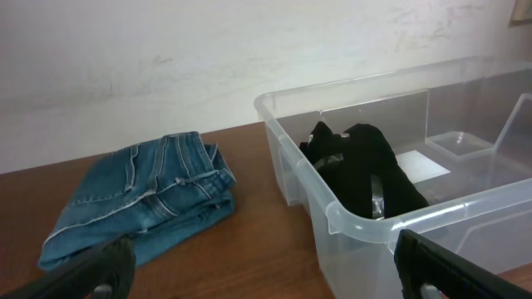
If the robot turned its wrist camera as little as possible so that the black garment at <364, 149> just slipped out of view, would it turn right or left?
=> Left.
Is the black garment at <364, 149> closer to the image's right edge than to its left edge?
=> Yes.
